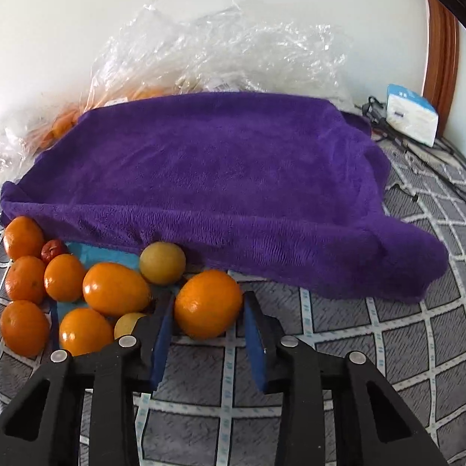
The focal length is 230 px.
Q: If the arm on the image's right takes whichever of the two is further right, which does it take, the small red fruit @ column 52, row 249 or the yellowish fruit @ column 162, row 263?
A. the yellowish fruit
B. the small red fruit
A: A
Q: In a mirrored copy of this image, which would be further right, the yellowish fruit @ column 162, row 263 or the small red fruit @ column 52, row 249?
A. the yellowish fruit
B. the small red fruit
A: B
